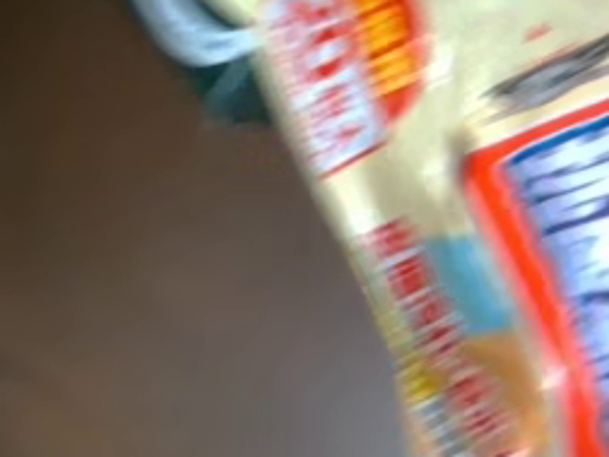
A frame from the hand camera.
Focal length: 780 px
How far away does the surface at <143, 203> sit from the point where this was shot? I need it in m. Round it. roughly 0.26 meters
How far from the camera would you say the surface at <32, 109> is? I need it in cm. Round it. roughly 29 centimeters
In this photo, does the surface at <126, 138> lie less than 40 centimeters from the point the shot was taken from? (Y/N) Y
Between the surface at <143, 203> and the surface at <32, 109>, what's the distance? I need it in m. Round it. roughly 0.07 meters
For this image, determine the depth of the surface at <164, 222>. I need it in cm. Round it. roughly 26 centimeters
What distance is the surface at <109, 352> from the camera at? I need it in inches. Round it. roughly 11 inches
